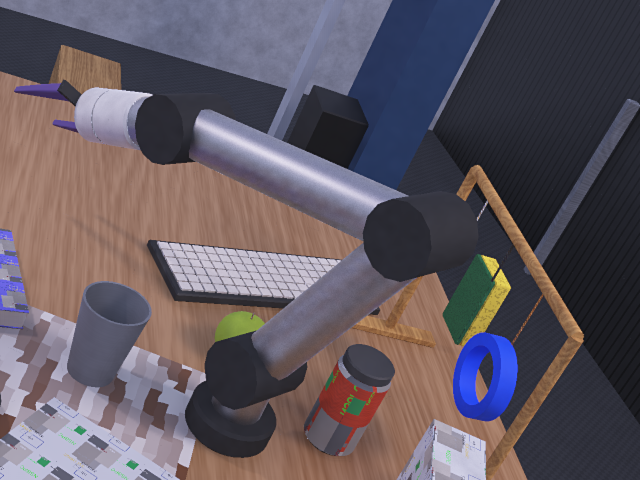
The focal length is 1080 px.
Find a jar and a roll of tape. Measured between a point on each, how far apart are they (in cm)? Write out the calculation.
Jar: pixel (349, 400), depth ≈ 131.3 cm
Roll of tape: pixel (499, 382), depth ≈ 130.2 cm
Offset in the image plane ≈ 18.2 cm
Depth offset = 131.3 - 130.2 = 1.1 cm
Distance = sqrt(offset in the image plane^2 + depth offset^2) = sqrt(18.2^2 + 1.1^2) = 18.2 cm
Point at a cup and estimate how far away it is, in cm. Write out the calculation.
Location: (104, 336)
Opposite edges: (98, 386), (121, 284)
Span in pixels = sqrt((121 - 98)^2 + (386 - 284)^2) = 105 px
Physical span ≈ 12.3 cm
Distance = focal length * physical span / span in pixels = 1080 * 12.3 / 105 = 126.5 cm
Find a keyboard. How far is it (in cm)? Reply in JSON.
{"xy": [236, 274], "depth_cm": 159.6}
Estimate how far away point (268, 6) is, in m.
4.710
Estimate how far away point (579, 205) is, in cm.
420.2
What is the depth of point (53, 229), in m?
1.527
